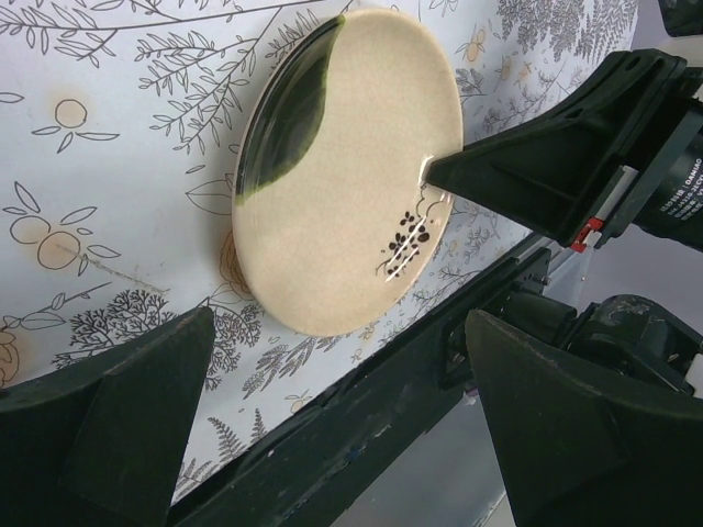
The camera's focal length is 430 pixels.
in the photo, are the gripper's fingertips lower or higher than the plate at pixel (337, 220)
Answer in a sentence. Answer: In the photo, the gripper's fingertips appear lower than the plate at pixel (337, 220).
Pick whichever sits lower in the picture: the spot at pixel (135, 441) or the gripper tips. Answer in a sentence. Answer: The spot at pixel (135, 441) is lower in the picture.
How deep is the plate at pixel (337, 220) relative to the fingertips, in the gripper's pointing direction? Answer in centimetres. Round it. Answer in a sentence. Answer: Only counting the approach direction, the plate at pixel (337, 220) is forward of the fingertip plane by 8 cm.
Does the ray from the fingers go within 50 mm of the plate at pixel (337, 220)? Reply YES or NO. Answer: YES
